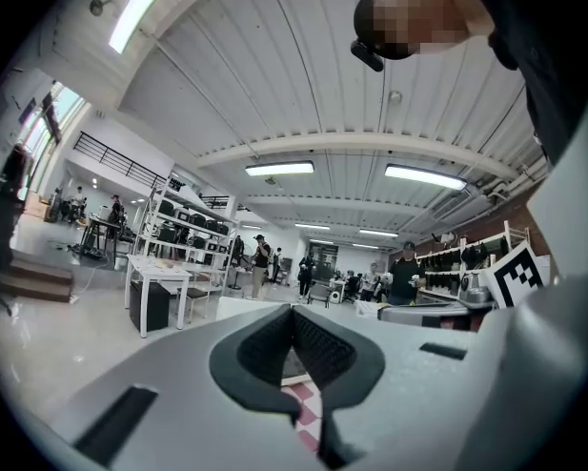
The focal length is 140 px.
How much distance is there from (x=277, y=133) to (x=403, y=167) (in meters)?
1.788

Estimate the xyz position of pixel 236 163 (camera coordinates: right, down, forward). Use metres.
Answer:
(-1.201, -1.524, 2.718)

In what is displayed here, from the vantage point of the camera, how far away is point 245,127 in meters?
1.761

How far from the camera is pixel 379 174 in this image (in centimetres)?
225.9

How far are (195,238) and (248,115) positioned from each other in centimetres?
238.6

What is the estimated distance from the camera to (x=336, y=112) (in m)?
1.354

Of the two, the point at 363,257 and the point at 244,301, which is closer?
the point at 244,301

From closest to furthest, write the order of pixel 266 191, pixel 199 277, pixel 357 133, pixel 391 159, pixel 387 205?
pixel 357 133 < pixel 391 159 < pixel 199 277 < pixel 387 205 < pixel 266 191

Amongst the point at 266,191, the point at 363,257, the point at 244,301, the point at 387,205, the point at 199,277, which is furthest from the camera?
the point at 363,257

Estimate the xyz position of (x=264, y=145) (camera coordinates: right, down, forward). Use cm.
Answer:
(-44.7, -138.2, 196.0)

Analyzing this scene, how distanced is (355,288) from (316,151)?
4959 millimetres

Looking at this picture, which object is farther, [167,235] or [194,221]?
[194,221]

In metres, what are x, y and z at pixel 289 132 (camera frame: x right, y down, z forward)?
(-0.062, -1.476, 1.785)

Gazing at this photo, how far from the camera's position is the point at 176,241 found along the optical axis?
2.162 m

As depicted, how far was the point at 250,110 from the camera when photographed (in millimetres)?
1459

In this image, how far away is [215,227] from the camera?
2940 millimetres

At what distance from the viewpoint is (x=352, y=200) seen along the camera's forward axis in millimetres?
3435

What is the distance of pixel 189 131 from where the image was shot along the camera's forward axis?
5.871 feet

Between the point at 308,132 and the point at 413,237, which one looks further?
the point at 413,237

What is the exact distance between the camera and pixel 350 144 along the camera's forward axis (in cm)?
157.4

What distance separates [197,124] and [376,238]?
5757 mm

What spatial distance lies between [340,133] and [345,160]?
1.994 feet

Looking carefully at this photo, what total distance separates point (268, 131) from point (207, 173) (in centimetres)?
198.3
